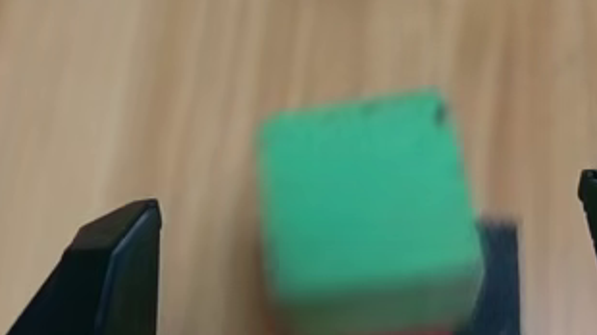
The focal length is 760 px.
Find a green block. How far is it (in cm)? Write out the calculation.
Location: (370, 243)
Endpoints: (262, 238), (471, 204)
Apparent size = √((471 - 262)² + (238 - 204)²) = 212 px
Real size ≈ 4.2 cm
Depth = focal length · real size / apparent size = 760 · 4.2 / 212 = 15.1 cm
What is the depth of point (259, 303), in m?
0.225
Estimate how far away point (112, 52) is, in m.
0.275
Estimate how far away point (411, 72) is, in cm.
25.6
